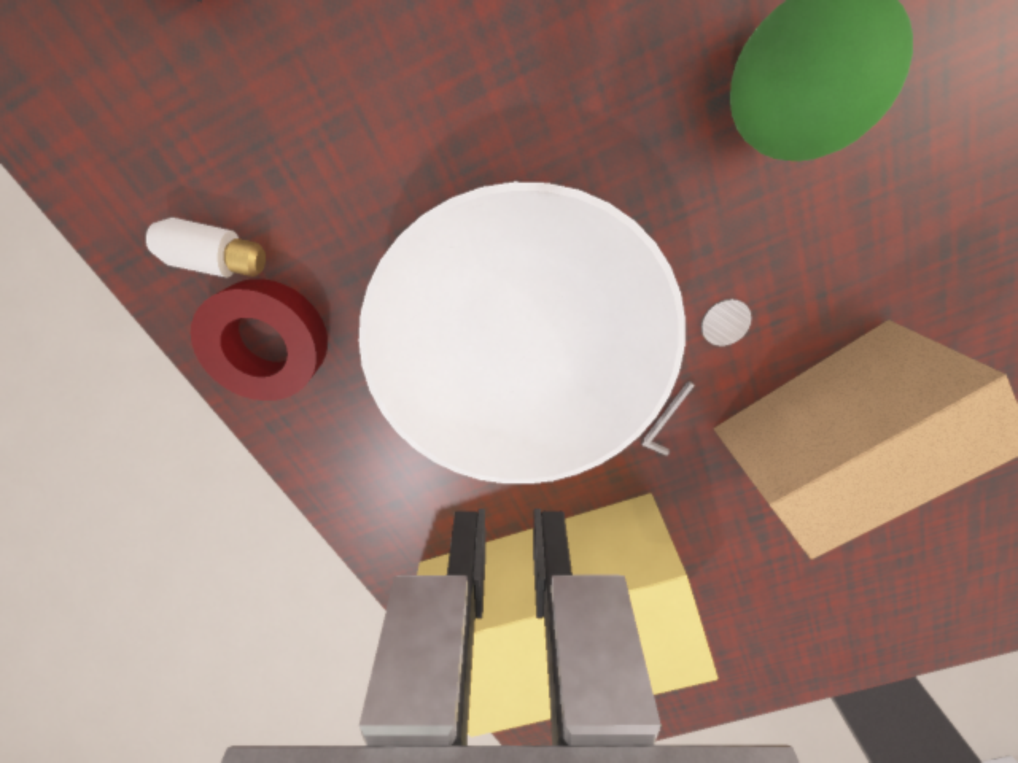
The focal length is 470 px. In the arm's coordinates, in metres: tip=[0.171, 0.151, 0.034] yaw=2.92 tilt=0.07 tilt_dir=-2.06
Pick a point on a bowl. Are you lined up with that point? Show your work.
Bowl: at (522, 333)
Where the gripper would land: (504, 348)
Offset right in the picture ≈ 0.010 m
Offset up in the picture ≈ 0.009 m
Picture right, in the arm's axes = (cos(yaw), sin(yaw)) = (cos(2.92), sin(2.92)) = (-0.976, 0.220)
Picture up, in the arm's axes = (-sin(yaw), cos(yaw)) = (-0.220, -0.976)
Move = offset right × picture right + offset up × picture up = 0.010 × (-0.976, 0.220) + 0.009 × (-0.220, -0.976) = (-0.012, -0.007) m
Target = tip + move = (0.171, 0.151) + (-0.012, -0.007) = (0.159, 0.144) m
Length of the move = √((-0.012)² + (-0.007)²) = 0.014 m
Lined up (within 0.02 m)? 0.014 < 0.02, so yes
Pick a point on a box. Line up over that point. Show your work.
Box: at (594, 550)
Where the gripper would land: (504, 348)
Offset right in the picture ≈ 0.052 m
Offset up in the picture ≈ -0.118 m
Picture right, in the arm's axes = (cos(yaw), sin(yaw)) = (cos(2.92), sin(2.92)) = (-0.976, 0.220)
Picture up, in the arm's axes = (-sin(yaw), cos(yaw)) = (-0.220, -0.976)
Move = offset right × picture right + offset up × picture up = 0.052 × (-0.976, 0.220) + (-0.118) × (-0.220, -0.976) = (-0.025, 0.127) m
Target = tip + move = (0.171, 0.151) + (-0.025, 0.127) = (0.146, 0.278) m
Length of the move = √((-0.025)² + 0.127²) = 0.129 m
Already lined up (within 0.02 m)? 0.129 ≥ 0.02, so no
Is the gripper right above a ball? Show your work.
Ball: at (819, 75)
Where the gripper would land: (504, 348)
Offset right in the picture ≈ 0.105 m
Offset up in the picture ≈ 0.118 m
Picture right, in the arm's axes = (cos(yaw), sin(yaw)) = (cos(2.92), sin(2.92)) = (-0.976, 0.220)
Picture up, in the arm's axes = (-sin(yaw), cos(yaw)) = (-0.220, -0.976)
Move = offset right × picture right + offset up × picture up = 0.105 × (-0.976, 0.220) + 0.118 × (-0.220, -0.976) = (-0.128, -0.092) m
Target = tip + move = (0.171, 0.151) + (-0.128, -0.092) = (0.043, 0.059) m
Length of the move = √((-0.128)² + (-0.092)²) = 0.158 m
Lined up (within 0.02 m)? 0.158 ≥ 0.02, so no
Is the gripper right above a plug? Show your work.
Plug: at (204, 248)
Where the gripper would land: (504, 348)
Offset right in the picture ≈ -0.132 m
Offset up in the picture ≈ 0.057 m
Picture right, in the arm's axes = (cos(yaw), sin(yaw)) = (cos(2.92), sin(2.92)) = (-0.976, 0.220)
Picture up, in the arm's axes = (-sin(yaw), cos(yaw)) = (-0.220, -0.976)
Move = offset right × picture right + offset up × picture up = -0.132 × (-0.976, 0.220) + 0.057 × (-0.220, -0.976) = (0.116, -0.085) m
Target = tip + move = (0.171, 0.151) + (0.116, -0.085) = (0.287, 0.066) m
Length of the move = √(0.116² + (-0.085)²) = 0.144 m
Lined up (within 0.02 m)? 0.144 ≥ 0.02, so no
